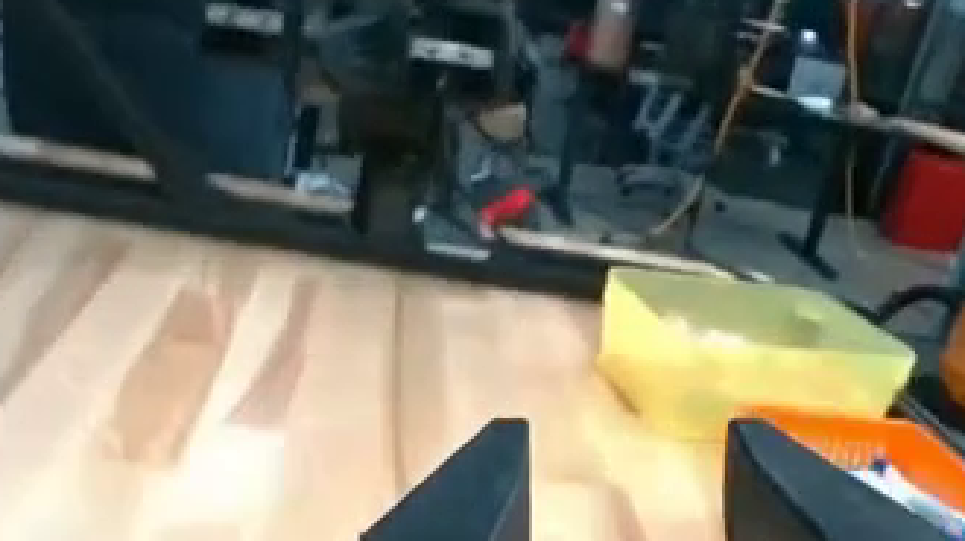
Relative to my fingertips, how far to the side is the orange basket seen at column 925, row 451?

18.3 centimetres right

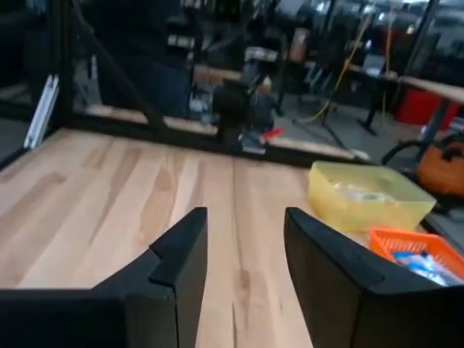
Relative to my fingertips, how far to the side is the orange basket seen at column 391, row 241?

22.0 centimetres right

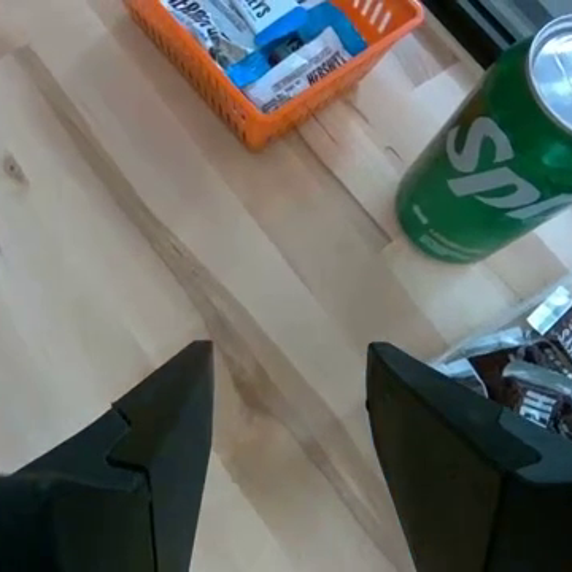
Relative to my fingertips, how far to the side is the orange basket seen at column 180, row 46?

4.9 centimetres left

